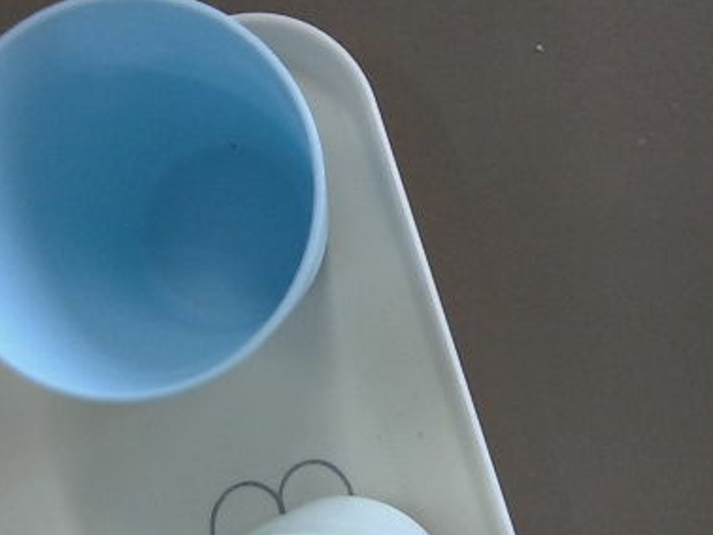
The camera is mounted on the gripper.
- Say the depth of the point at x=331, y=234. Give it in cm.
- The depth is 24.1 cm.
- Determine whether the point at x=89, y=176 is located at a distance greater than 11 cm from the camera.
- Yes
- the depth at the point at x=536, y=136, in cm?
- I'd say 24.0 cm.
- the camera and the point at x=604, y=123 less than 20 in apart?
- Yes
